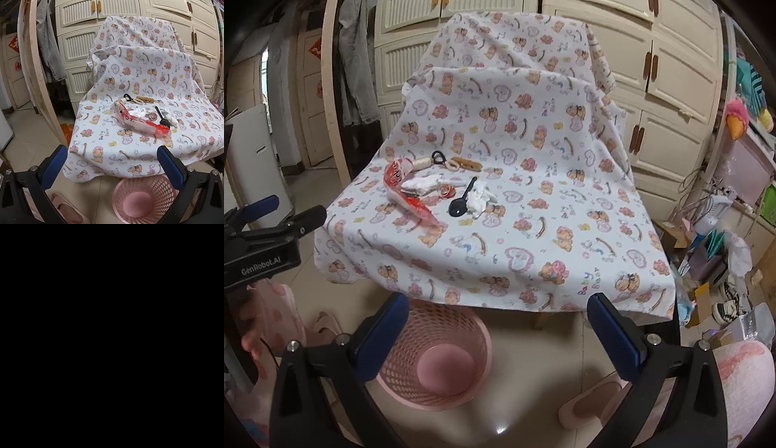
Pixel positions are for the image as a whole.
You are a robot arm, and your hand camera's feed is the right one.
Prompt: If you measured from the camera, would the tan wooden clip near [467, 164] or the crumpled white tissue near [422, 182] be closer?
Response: the crumpled white tissue

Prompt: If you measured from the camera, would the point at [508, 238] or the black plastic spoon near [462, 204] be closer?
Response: the point at [508, 238]

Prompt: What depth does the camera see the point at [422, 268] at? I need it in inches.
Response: 10.7 inches

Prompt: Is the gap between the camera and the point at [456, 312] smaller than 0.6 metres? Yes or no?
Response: yes

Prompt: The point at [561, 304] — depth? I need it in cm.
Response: 24.5 centimetres

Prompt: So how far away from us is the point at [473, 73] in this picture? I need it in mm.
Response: 307 millimetres

